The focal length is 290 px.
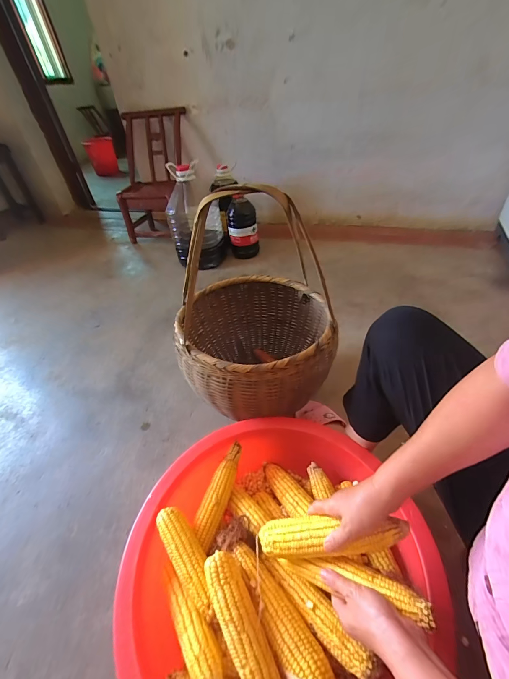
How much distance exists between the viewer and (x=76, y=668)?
52.1cm

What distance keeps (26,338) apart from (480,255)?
6.821ft

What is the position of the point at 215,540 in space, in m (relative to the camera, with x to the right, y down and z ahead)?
(-0.072, 0.371, 0.545)

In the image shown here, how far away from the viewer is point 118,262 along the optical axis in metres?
1.683

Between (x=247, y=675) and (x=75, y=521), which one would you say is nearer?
(x=247, y=675)

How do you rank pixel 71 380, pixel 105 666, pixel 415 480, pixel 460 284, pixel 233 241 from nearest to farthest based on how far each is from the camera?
pixel 415 480 < pixel 105 666 < pixel 71 380 < pixel 460 284 < pixel 233 241

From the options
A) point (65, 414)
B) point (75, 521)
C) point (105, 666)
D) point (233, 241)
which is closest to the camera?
point (105, 666)

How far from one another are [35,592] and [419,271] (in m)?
1.684

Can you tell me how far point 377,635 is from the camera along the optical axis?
1.053 ft

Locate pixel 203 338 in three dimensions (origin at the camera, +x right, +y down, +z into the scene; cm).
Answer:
(-16.0, -0.2, 93.3)

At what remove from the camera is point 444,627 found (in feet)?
1.400

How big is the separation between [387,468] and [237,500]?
1.185ft

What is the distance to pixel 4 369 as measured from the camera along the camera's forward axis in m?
1.107

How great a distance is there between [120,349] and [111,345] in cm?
5.2

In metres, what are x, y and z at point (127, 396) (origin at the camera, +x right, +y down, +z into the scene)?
(-0.420, 0.187, 0.972)

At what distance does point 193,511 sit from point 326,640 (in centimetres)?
29.9

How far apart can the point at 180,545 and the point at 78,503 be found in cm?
37.1

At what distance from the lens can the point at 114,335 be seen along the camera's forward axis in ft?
3.961

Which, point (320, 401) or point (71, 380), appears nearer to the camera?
point (320, 401)

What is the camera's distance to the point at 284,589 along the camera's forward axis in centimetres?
48.2

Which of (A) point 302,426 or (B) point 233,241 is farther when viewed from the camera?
(B) point 233,241

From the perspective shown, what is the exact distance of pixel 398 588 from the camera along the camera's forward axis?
36.6 cm

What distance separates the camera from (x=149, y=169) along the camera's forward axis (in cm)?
176.8
